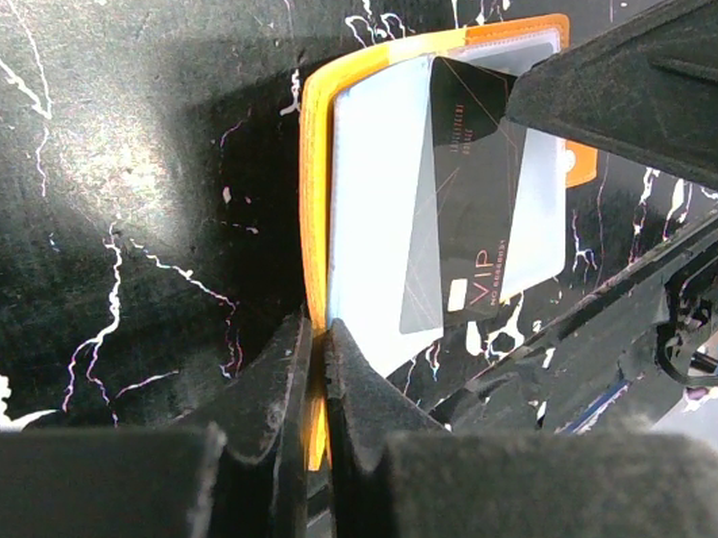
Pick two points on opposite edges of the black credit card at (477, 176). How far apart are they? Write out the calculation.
Real size ≈ 8.6 cm
Edges: (477, 66), (477, 318)
Size in the image = 318 - 66 = 252 px
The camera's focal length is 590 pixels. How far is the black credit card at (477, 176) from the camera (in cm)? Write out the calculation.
Distance = focal length * real size / size in the image = 590 * 8.6 / 252 = 20.1 cm
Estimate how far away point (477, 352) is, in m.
0.245
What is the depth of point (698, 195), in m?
0.346
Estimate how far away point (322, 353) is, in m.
0.136
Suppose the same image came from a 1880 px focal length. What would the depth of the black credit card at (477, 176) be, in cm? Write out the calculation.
Distance = focal length * real size / size in the image = 1880 * 8.6 / 252 = 64.2 cm
